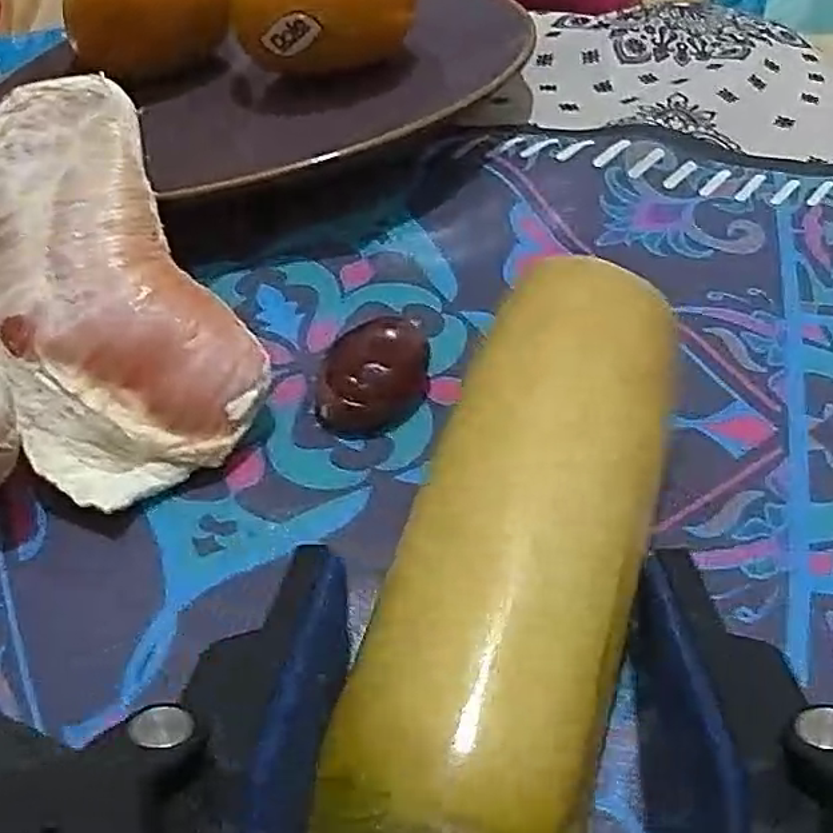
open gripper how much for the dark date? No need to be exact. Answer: Roughly 2 centimetres.
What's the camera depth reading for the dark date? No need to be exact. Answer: The camera is 16 centimetres from the dark date.
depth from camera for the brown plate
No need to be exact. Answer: 24 centimetres from the camera.
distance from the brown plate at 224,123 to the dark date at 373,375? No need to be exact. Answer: roughly 13 centimetres
